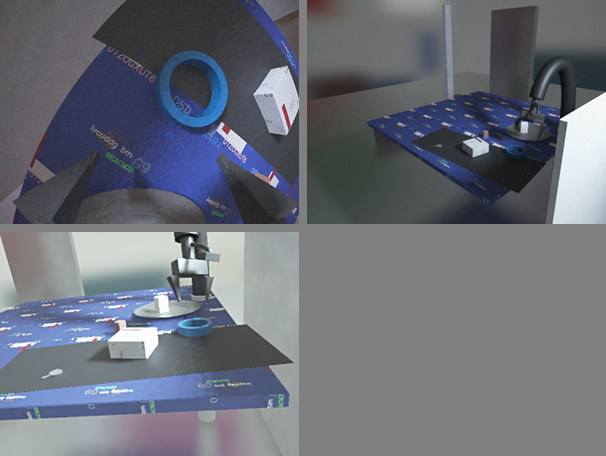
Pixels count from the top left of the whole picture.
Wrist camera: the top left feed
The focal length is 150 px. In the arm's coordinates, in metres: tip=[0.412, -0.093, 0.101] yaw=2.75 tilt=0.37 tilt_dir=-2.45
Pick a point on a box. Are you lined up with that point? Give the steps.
Box: at (278, 100)
Going straight down, the gripper lands at: (147, 141)
Gap right in the image ~ 0.212 m
Gap up in the image ~ 0.071 m
Image right, in the arm's axes = (cos(yaw), sin(yaw)) = (cos(2.75), sin(2.75)) = (-0.924, 0.382)
Image up, in the arm's axes = (-sin(yaw), cos(yaw)) = (-0.382, -0.924)
Move = gap right * image right + gap up * image up = 0.212 * (-0.924, 0.382) + 0.071 * (-0.382, -0.924) = (-0.223, 0.015) m
Goal = tip + move = (0.412, -0.093) + (-0.223, 0.015) = (0.189, -0.078) m
Length of the move = sqrt((-0.223)**2 + 0.015**2) = 0.224 m
Lined up (within 0.02 m)? 0.224 >= 0.02, so no
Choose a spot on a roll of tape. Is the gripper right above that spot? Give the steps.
Roll of tape: at (214, 81)
Going straight down, the gripper lands at: (147, 141)
Gap right in the image ~ 0.092 m
Gap up in the image ~ 0.088 m
Image right, in the arm's axes = (cos(yaw), sin(yaw)) = (cos(2.75), sin(2.75)) = (-0.924, 0.382)
Image up, in the arm's axes = (-sin(yaw), cos(yaw)) = (-0.382, -0.924)
Move = gap right * image right + gap up * image up = 0.092 * (-0.924, 0.382) + 0.088 * (-0.382, -0.924) = (-0.119, -0.046) m
Goal = tip + move = (0.412, -0.093) + (-0.119, -0.046) = (0.293, -0.139) m
Length of the move = sqrt((-0.119)**2 + (-0.046)**2) = 0.128 m
Lined up (within 0.02 m)? 0.128 >= 0.02, so no
